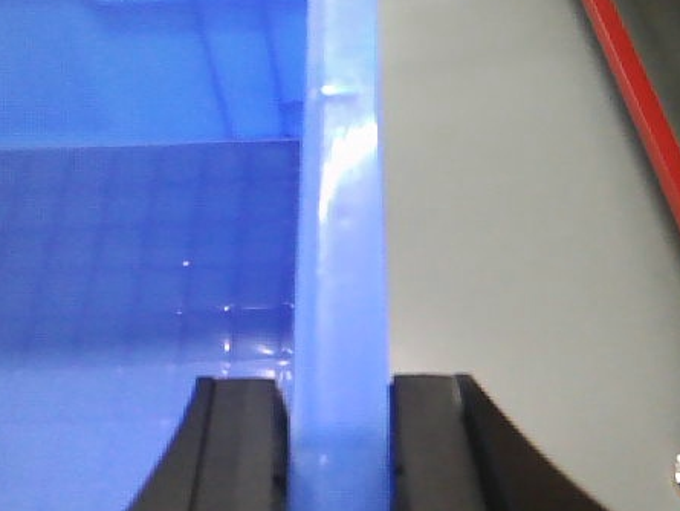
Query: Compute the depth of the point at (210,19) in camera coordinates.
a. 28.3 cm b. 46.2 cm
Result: a. 28.3 cm
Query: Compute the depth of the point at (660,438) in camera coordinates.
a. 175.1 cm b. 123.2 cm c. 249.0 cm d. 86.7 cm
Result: b. 123.2 cm
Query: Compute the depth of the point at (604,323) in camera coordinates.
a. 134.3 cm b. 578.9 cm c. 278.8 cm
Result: a. 134.3 cm
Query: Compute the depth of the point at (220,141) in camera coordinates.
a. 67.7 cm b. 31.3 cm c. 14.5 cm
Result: b. 31.3 cm
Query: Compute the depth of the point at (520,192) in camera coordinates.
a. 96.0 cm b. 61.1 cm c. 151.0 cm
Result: c. 151.0 cm
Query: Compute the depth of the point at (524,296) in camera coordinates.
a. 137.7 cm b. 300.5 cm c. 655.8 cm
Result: a. 137.7 cm
